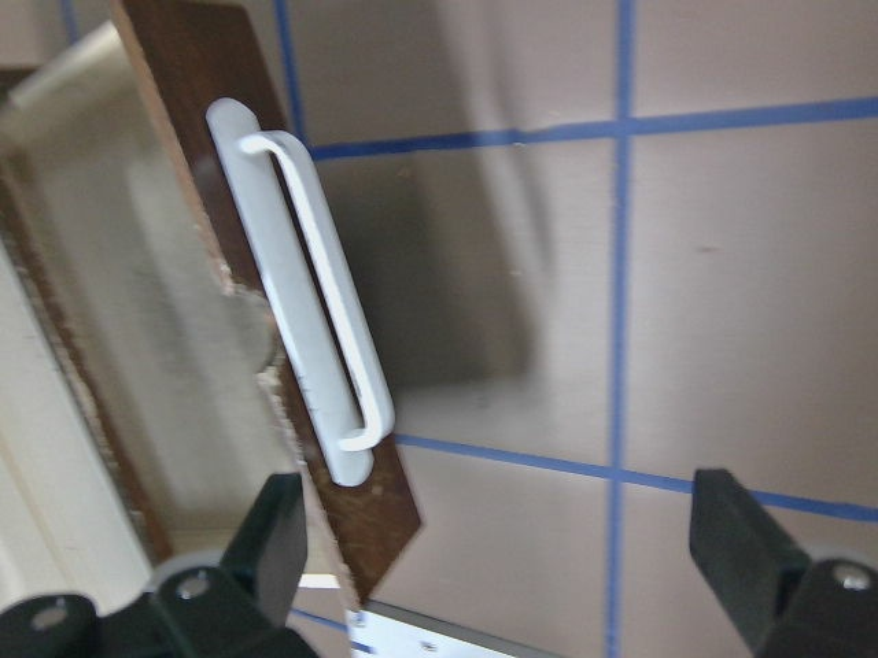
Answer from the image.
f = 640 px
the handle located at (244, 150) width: 41 millimetres
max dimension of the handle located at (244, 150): 193 millimetres
